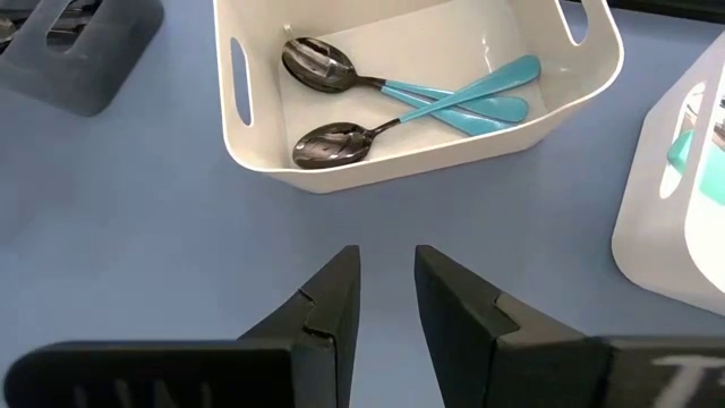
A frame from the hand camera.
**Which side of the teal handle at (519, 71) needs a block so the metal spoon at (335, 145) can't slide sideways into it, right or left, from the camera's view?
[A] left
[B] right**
A

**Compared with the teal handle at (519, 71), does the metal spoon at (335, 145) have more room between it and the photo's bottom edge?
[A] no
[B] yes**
A

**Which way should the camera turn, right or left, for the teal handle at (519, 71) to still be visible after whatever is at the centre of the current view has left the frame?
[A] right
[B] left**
A

